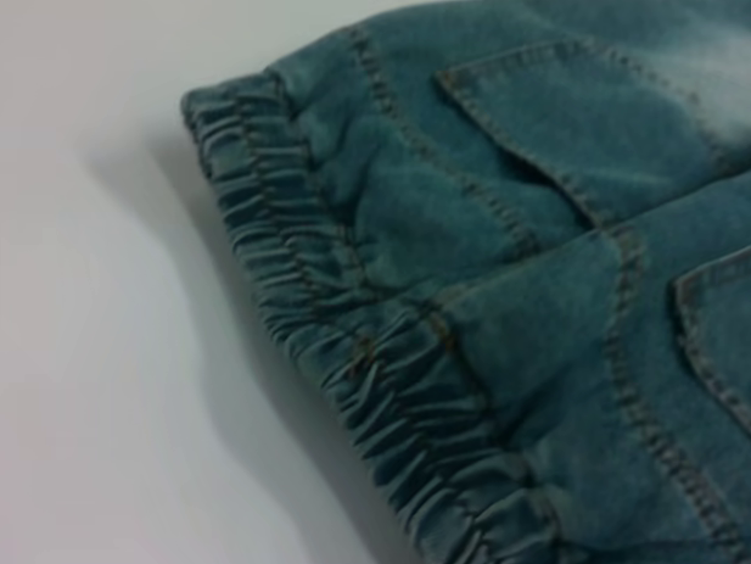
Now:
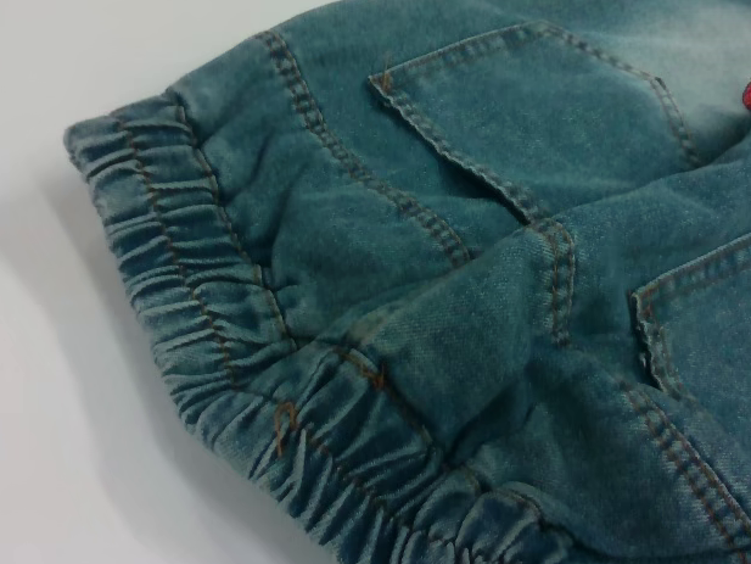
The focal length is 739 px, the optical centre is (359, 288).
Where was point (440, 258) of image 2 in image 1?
[501, 233]
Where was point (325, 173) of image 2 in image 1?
[399, 152]
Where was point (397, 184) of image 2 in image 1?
[461, 167]
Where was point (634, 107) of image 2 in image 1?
[671, 117]
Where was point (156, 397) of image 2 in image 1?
[244, 336]
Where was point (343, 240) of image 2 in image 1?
[414, 210]
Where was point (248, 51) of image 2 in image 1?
[335, 41]
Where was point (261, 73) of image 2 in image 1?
[345, 61]
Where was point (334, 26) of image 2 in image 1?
[407, 26]
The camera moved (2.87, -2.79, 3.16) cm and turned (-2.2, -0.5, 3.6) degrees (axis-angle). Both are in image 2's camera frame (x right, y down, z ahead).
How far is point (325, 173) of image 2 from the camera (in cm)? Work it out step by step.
In image 1: (399, 152)
Lens distortion: small
With the camera's turn undone = (399, 152) rotated by (2.2, 0.5, -3.6) degrees = (396, 120)
Disparity in x = 396 - 325 = 71 px
Pixels from centre = 396 - 359 = 37 px
Depth = (focal length × move right - pixels from centre × move ahead) / disparity = (739 × 2.87 - 37 × 3.16) / 71 = (2120.93 - 116.92) / 71 = 2004.01 / 71 = 28.2 cm
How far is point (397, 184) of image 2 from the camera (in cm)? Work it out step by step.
In image 1: (461, 167)
Lens distortion: small
With the camera's turn undone = (461, 167) rotated by (2.2, 0.5, -3.6) degrees = (460, 131)
Disparity in x = 460 - 397 = 63 px
Pixels from centre = 460 - 359 = 101 px
Depth = (focal length × move right - pixels from centre × move ahead) / disparity = (739 × 2.87 - 101 × 3.16) / 63 = (2120.93 - 319.16) / 63 = 1801.77 / 63 = 28.6 cm
